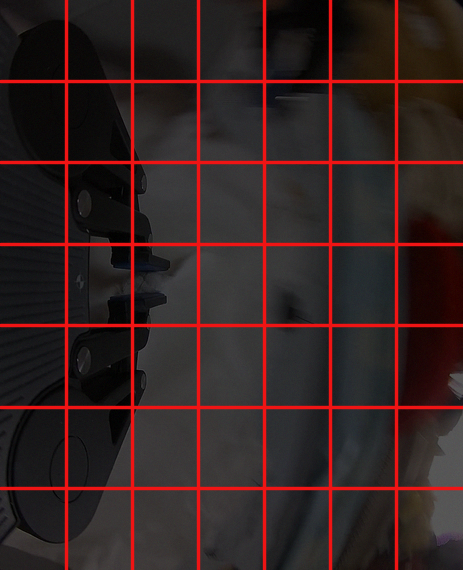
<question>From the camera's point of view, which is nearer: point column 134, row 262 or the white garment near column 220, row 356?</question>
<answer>Point column 134, row 262</answer>
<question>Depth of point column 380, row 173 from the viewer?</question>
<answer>About 622 millimetres</answer>
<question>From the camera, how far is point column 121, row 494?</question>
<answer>About 176 millimetres</answer>
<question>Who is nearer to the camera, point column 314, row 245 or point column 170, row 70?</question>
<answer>Point column 170, row 70</answer>
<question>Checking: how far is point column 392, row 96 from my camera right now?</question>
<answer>About 746 millimetres</answer>
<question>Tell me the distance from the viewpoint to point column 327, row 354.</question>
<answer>About 441 millimetres</answer>
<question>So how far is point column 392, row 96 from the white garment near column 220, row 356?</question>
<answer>About 1203 millimetres</answer>
